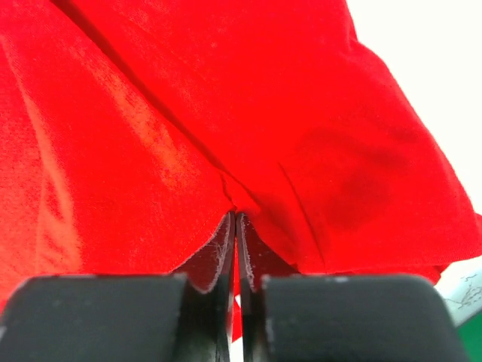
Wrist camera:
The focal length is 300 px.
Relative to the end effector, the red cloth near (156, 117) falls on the left.
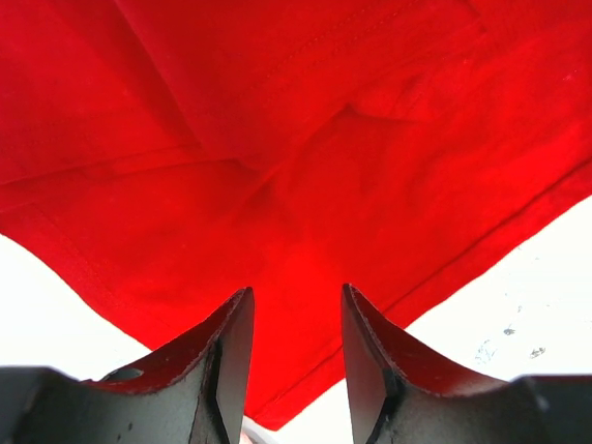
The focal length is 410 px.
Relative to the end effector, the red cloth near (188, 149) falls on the left.
